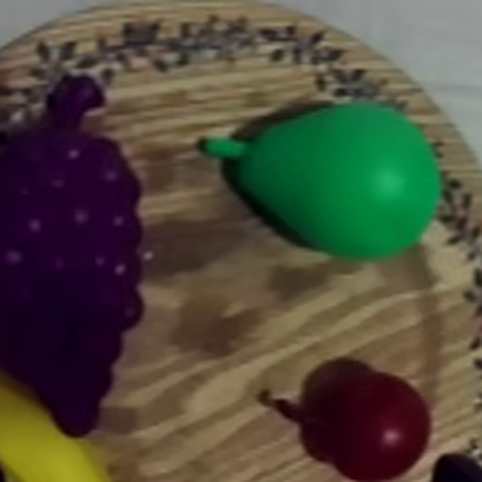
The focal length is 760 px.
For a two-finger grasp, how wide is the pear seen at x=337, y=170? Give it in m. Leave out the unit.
0.078
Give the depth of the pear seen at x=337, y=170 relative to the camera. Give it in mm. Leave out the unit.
294
